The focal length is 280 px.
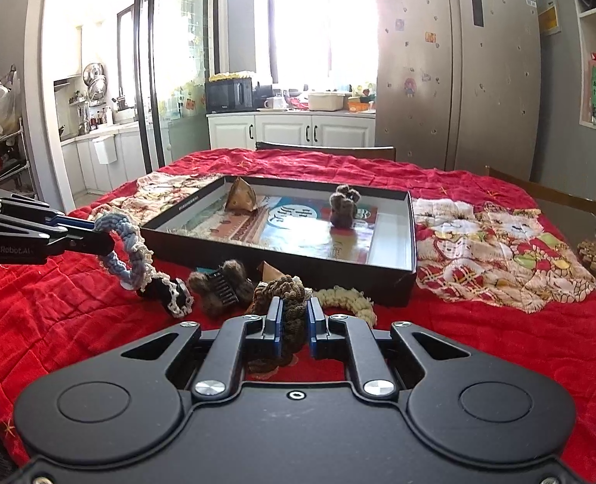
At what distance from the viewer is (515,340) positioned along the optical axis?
198 millimetres

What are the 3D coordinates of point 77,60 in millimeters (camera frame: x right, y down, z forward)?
(-2997, -2428, 2420)

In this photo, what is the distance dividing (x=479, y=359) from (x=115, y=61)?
435.3 centimetres

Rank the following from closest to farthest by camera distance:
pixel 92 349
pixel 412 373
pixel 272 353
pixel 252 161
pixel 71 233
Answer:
pixel 412 373 < pixel 272 353 < pixel 71 233 < pixel 92 349 < pixel 252 161

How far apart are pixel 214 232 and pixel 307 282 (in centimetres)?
17.2

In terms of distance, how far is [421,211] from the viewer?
437mm

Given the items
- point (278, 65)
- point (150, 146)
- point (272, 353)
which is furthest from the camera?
point (278, 65)

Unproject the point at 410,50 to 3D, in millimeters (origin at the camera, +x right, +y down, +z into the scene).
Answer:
(564, -946, 1122)

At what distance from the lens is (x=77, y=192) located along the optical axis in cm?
288.3

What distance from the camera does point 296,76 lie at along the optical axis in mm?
2193

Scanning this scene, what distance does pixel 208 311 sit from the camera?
0.239 m

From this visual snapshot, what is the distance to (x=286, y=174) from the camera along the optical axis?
0.619m

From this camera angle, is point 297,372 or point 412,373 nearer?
point 412,373

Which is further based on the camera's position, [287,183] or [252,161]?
[252,161]

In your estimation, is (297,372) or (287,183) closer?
(297,372)

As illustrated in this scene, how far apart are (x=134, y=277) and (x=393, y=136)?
1.456 metres

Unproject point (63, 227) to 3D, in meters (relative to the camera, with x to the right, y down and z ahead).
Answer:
(-0.173, -0.009, 0.161)

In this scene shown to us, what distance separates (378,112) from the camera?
53.16 inches

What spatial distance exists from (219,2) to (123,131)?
1.550 meters

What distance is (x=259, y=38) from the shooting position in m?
2.019

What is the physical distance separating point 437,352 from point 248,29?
2731 millimetres

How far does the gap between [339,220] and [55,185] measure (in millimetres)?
1547

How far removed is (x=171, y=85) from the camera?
1863mm
